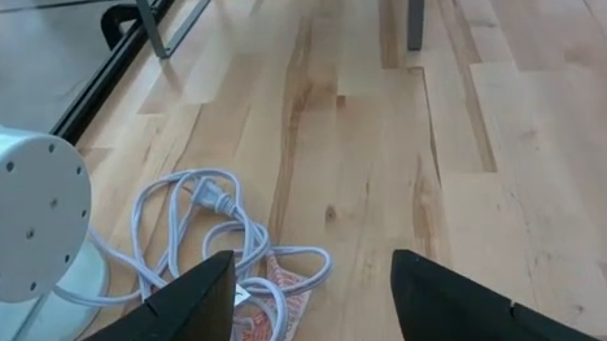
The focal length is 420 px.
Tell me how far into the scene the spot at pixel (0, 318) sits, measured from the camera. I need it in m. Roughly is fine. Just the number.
0.28
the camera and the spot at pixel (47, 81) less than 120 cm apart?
no
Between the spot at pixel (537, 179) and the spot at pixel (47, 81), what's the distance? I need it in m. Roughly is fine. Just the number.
2.73
